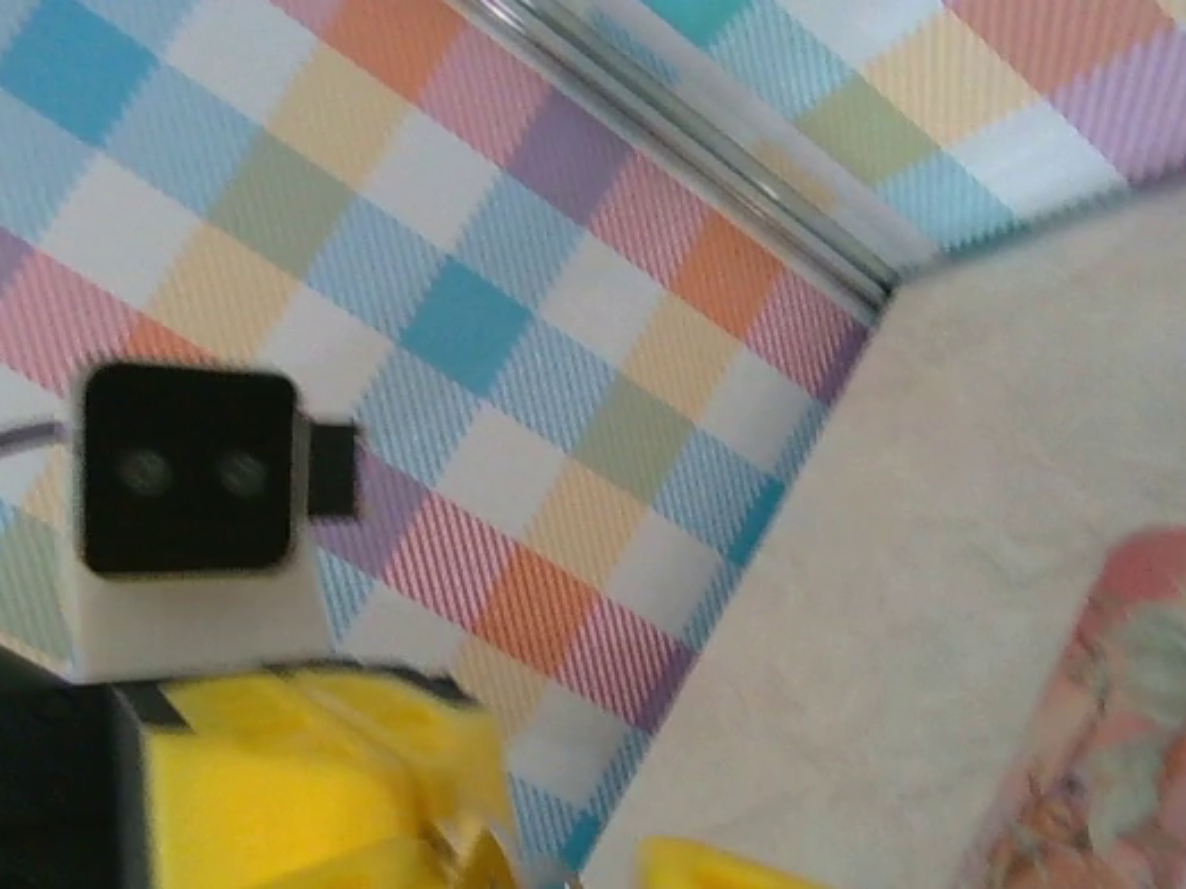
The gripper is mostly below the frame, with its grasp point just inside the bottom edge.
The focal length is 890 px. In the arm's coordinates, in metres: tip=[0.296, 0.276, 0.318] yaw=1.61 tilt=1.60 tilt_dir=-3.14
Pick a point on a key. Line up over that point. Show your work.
Key: pixel (488, 874)
Spot straight below the gripper: below the image
Gap right in the image ~ -0.011 m
Gap up in the image ~ 0.010 m
Image right, in the arm's axes = (cos(yaw), sin(yaw)) = (cos(1.61), sin(1.61)) = (-0.039, 0.999)
Image up, in the arm's axes = (-sin(yaw), cos(yaw)) = (-0.999, -0.039)
Move = gap right * image right + gap up * image up = -0.011 * (-0.039, 0.999) + 0.010 * (-0.999, -0.039) = (-0.010, -0.011) m
New position = tip + move = (0.296, 0.276) + (-0.010, -0.011) = (0.286, 0.265) m
Length of the move = sqrt((-0.010)**2 + (-0.011)**2) = 0.015 m
Lined up before moving (within 0.02 m)? 0.015 < 0.02, so yes
